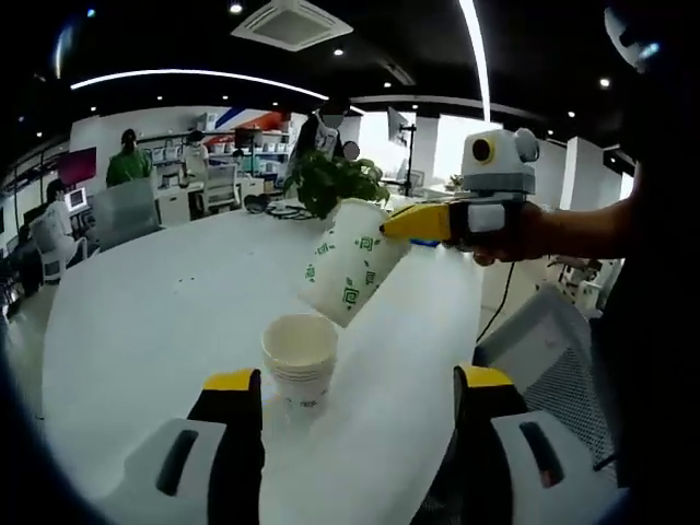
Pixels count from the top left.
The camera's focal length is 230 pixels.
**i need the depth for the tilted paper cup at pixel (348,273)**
roughly 159 mm

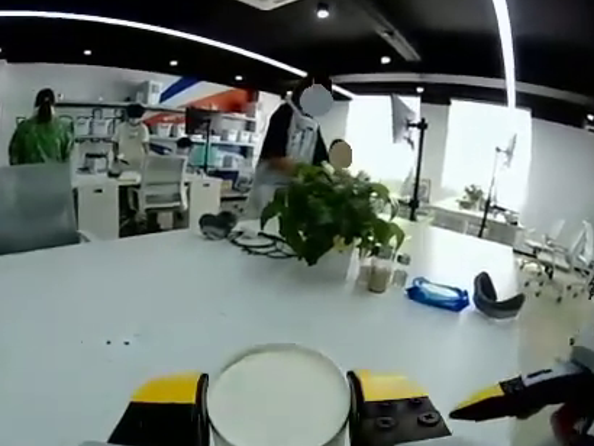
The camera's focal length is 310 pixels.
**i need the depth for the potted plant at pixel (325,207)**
roughly 737 mm

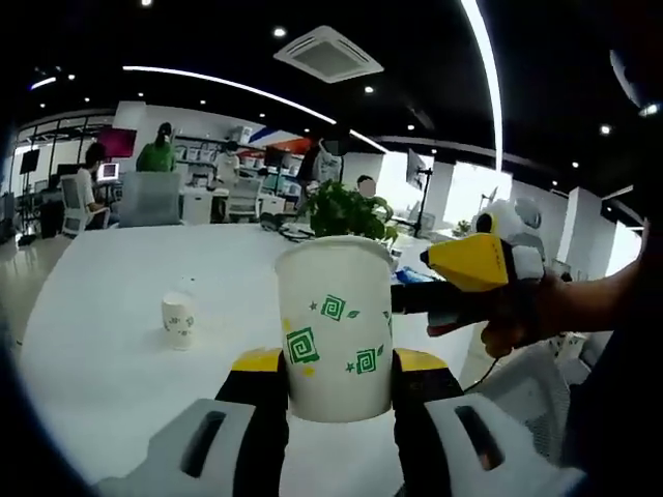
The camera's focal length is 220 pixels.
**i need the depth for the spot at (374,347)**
roughly 84 mm

